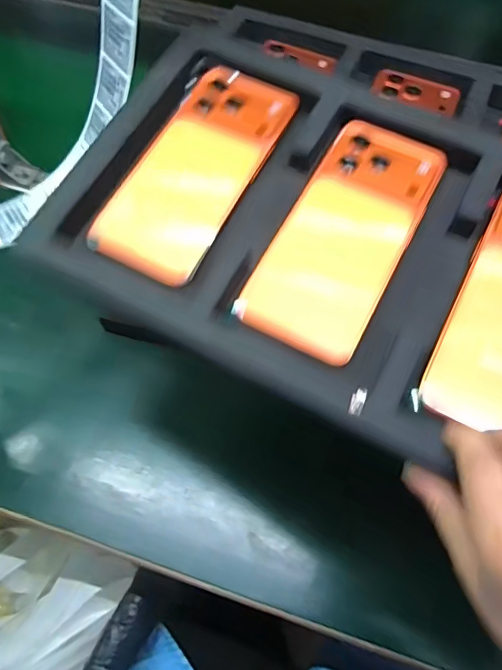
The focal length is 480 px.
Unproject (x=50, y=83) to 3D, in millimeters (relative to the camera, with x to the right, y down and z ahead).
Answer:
(-295, -370, 706)

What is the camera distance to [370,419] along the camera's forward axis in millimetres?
270

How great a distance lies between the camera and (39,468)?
1.646ft

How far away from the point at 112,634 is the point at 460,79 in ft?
2.095

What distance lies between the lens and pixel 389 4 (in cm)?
124.8

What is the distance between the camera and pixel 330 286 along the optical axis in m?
0.294

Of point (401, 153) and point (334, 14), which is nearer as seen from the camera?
point (401, 153)

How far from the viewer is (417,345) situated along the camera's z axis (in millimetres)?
279

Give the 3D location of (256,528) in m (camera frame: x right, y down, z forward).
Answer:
(0.005, 0.174, 0.432)

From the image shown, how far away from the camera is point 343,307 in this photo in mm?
288

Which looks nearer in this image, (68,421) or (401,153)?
(401,153)

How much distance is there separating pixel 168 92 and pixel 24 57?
1.497ft

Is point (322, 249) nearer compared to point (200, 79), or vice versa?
point (322, 249)

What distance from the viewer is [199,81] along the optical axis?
34.9 cm

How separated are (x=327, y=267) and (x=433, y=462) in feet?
0.419

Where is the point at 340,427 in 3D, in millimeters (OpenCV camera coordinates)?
(52, 53, 278)

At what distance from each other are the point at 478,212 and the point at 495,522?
0.628 ft

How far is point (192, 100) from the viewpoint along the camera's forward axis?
1.134 feet

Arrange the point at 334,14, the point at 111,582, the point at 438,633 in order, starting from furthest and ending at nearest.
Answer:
the point at 334,14 → the point at 111,582 → the point at 438,633

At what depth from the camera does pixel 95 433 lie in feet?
1.743

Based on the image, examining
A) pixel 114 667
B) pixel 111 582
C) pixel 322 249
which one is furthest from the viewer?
pixel 111 582

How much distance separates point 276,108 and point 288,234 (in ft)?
0.334

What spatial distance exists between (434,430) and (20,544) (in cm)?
57.6
